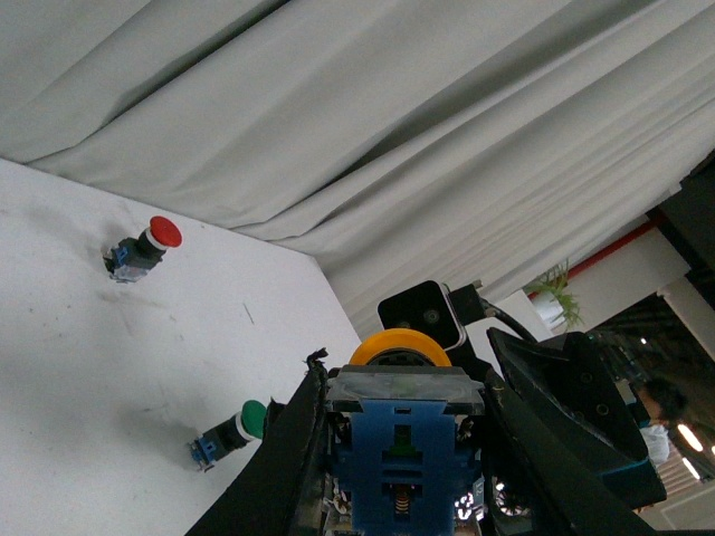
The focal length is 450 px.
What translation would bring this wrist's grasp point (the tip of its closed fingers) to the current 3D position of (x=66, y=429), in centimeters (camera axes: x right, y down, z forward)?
(-22.9, 9.5, 23.1)

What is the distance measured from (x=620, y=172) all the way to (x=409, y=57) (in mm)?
959

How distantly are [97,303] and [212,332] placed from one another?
6.09 inches

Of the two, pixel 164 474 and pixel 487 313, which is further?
pixel 164 474

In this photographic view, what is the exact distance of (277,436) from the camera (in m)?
0.075

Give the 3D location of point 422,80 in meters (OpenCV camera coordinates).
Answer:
(0.085, -0.255, 0.585)

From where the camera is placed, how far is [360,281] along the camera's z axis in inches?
41.73

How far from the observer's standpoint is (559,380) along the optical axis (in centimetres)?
20.4

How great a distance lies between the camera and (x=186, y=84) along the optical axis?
0.415 metres

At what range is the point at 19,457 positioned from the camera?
0.968ft

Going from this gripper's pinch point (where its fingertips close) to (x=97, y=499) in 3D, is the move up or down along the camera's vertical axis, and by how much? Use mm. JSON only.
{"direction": "down", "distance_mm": 144}

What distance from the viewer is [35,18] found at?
0.971 feet

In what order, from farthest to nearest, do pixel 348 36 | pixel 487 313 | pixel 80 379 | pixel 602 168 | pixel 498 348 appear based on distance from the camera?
1. pixel 602 168
2. pixel 348 36
3. pixel 80 379
4. pixel 487 313
5. pixel 498 348

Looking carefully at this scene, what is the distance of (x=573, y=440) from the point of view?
0.164 metres

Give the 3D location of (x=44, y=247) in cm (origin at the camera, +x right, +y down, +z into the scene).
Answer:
(-28.9, -2.5, 40.7)

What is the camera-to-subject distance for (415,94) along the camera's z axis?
0.601 meters

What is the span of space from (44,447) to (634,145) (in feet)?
4.187

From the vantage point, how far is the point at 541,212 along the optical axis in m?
1.210

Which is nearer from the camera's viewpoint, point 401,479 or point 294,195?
point 401,479

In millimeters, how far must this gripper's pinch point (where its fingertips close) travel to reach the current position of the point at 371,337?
27

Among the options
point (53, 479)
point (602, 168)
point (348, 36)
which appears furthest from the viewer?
point (602, 168)

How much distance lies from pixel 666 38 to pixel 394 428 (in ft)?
3.253

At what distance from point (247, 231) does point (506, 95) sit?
0.471 m

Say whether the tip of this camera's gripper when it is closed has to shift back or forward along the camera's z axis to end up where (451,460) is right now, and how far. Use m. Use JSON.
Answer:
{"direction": "back", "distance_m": 0.019}

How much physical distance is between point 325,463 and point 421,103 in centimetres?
61.1

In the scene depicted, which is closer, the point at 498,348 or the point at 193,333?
the point at 498,348

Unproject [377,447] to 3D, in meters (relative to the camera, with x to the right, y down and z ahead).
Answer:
(0.004, 0.032, 0.083)
